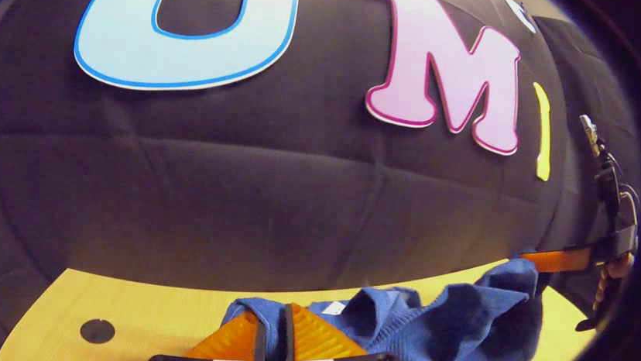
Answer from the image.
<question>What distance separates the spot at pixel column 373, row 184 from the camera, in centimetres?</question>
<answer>30.2 cm.</answer>
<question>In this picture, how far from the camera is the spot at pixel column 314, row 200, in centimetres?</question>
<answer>28.2 cm.</answer>
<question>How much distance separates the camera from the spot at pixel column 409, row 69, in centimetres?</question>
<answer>27.6 cm.</answer>
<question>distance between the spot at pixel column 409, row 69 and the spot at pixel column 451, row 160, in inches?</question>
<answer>6.4 in.</answer>
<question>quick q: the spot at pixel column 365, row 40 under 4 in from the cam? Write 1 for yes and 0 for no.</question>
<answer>0</answer>
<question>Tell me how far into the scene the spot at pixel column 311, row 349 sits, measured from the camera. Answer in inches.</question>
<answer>3.0 in.</answer>
